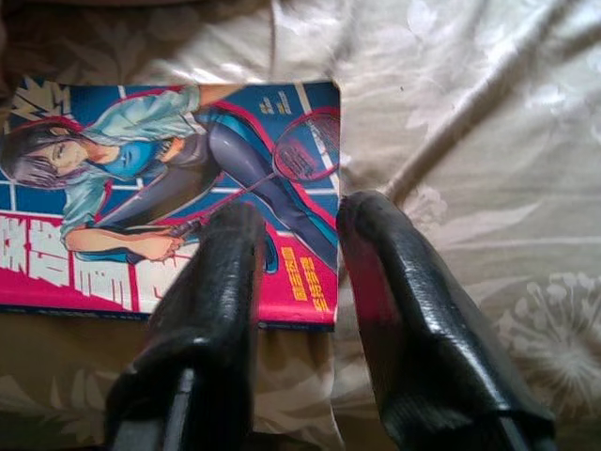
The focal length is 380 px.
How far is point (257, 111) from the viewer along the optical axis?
214 mm

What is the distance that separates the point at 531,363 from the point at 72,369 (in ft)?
0.72

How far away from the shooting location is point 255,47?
0.26 meters

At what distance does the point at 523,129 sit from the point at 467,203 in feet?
0.23

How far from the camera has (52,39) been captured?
25.5 centimetres

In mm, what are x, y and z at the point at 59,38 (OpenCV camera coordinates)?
(-165, -124, 256)

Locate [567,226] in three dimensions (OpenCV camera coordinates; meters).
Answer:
(0.140, 0.004, 0.194)

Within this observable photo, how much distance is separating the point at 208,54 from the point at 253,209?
0.648ft

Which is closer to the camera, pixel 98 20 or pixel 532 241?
pixel 532 241

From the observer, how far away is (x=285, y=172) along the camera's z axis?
19.5 cm

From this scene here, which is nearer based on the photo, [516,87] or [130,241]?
[130,241]

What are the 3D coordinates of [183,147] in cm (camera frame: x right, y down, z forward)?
(-6.4, -4.0, 20.7)

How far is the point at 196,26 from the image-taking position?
0.27m

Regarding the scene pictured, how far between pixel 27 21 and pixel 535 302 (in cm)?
36.5

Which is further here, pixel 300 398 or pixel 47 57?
pixel 47 57

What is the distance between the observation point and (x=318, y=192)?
190 mm

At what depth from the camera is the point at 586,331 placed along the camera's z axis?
0.17 metres

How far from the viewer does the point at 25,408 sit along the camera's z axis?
19.3cm

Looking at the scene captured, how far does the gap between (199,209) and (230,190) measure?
0.060 feet

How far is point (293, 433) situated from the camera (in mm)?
180

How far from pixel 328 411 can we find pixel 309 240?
0.08 metres
